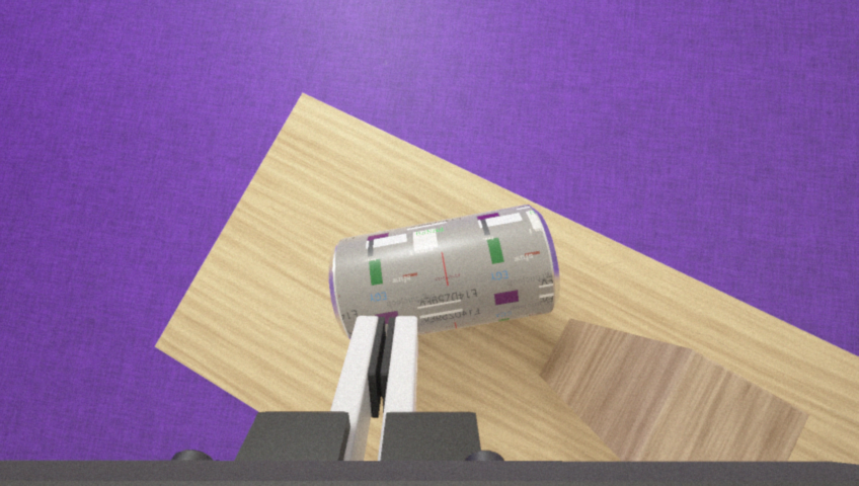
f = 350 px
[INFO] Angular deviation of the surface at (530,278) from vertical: 70 deg
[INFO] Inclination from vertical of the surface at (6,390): 90 deg
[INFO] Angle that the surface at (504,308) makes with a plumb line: 41 deg
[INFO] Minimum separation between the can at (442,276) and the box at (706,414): 0.9 inches
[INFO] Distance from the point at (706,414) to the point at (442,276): 4.5 inches
